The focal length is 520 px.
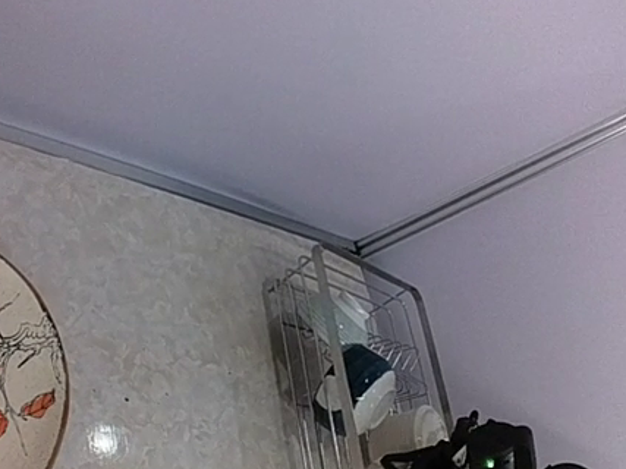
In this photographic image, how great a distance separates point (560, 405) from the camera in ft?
2.611

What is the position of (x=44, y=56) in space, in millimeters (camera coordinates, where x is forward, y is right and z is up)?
(416, -244, 169)

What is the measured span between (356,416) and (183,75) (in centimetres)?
41.1

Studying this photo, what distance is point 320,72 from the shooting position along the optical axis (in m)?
0.558

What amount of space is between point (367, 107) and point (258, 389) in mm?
372

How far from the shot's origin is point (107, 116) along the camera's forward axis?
522 millimetres

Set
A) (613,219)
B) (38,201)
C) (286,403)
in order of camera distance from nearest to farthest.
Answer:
(38,201) < (286,403) < (613,219)

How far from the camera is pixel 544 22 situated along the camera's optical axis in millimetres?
555

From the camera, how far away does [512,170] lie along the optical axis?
0.918m

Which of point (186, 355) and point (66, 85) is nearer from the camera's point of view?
point (66, 85)

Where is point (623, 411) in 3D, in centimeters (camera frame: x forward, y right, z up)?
(73.0, 52.9, -28.4)

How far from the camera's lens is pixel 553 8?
53.2 cm

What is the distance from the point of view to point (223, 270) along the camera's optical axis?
64.4 cm

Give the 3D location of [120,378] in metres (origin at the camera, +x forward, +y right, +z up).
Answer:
(0.444, -0.178, -0.132)

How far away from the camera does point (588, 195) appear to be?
84.7 centimetres

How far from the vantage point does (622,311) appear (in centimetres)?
77.2

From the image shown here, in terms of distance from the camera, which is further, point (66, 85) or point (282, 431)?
point (282, 431)

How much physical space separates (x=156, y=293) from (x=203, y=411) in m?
0.133

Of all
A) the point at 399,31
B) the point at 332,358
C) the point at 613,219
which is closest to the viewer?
the point at 399,31

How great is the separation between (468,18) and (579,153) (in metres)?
0.466

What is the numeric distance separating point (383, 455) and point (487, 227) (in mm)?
526

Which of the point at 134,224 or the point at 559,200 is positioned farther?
the point at 559,200

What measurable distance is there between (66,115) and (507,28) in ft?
1.662
